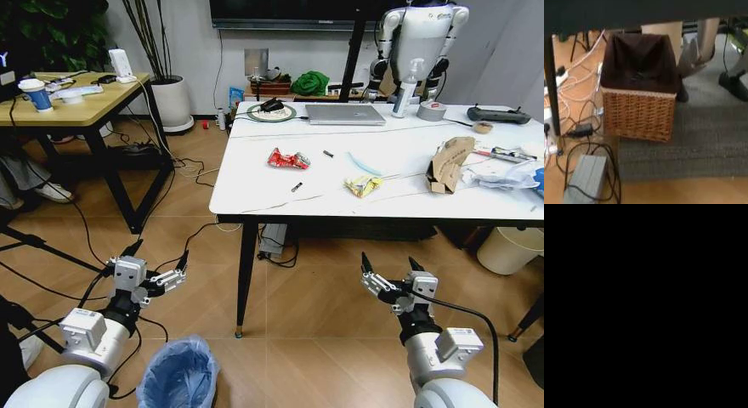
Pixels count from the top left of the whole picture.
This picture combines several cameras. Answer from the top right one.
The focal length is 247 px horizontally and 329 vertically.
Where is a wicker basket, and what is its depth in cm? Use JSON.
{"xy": [640, 95], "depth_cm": 99.8}
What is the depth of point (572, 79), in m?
1.816
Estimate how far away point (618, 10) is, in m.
0.207
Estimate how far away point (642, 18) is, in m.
0.210
